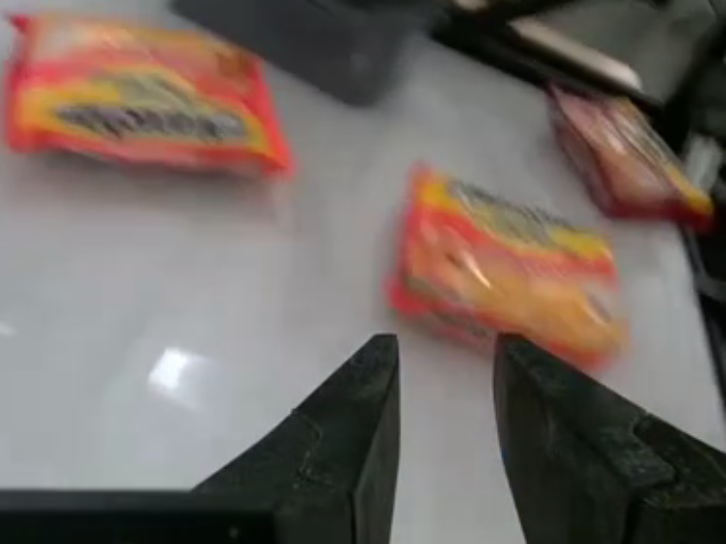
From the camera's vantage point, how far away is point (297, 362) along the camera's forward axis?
0.957ft

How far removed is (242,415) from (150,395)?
0.038 meters

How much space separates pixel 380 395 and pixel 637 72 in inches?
25.05

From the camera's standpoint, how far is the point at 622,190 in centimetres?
45.4

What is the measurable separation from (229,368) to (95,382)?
0.054 m

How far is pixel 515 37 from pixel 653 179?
22.1 centimetres

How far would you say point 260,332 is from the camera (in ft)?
0.974

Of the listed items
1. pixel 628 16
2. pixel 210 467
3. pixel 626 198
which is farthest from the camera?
pixel 628 16

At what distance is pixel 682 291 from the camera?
0.434m

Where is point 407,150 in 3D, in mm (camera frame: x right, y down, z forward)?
(32, -86, 442)

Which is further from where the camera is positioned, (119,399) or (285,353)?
(285,353)

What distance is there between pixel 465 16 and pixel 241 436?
0.456 m

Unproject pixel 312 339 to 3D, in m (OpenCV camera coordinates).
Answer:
(-0.024, 0.032, 0.303)

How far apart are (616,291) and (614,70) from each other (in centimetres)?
36.1

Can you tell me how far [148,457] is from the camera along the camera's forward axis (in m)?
0.240

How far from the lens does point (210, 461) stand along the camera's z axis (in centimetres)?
24.8

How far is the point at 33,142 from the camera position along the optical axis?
297 mm

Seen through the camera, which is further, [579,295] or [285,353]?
[579,295]

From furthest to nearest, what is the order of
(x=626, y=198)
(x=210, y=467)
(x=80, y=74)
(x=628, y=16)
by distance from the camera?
1. (x=628, y=16)
2. (x=626, y=198)
3. (x=80, y=74)
4. (x=210, y=467)

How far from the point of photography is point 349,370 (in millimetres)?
89

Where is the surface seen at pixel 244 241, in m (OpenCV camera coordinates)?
(-0.062, -0.016, 0.332)

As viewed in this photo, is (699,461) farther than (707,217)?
No

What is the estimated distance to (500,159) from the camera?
476 millimetres
